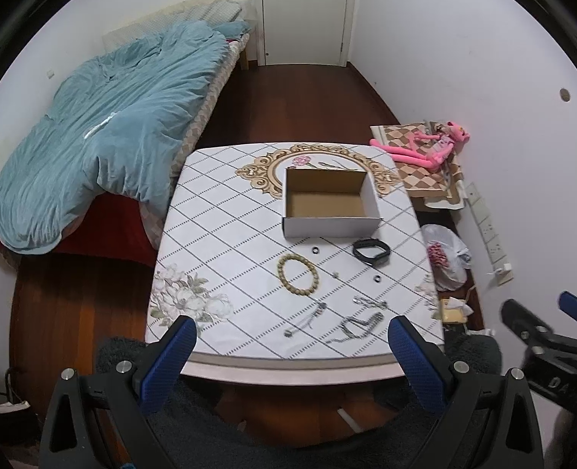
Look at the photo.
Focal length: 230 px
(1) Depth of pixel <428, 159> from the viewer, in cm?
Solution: 87.6 centimetres
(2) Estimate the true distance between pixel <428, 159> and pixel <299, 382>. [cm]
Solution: 100.9 centimetres
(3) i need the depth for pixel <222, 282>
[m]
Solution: 0.406 metres
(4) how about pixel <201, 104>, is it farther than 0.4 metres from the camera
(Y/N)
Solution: Y
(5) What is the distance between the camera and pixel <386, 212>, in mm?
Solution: 487 millimetres
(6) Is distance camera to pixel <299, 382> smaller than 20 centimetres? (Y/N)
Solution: N
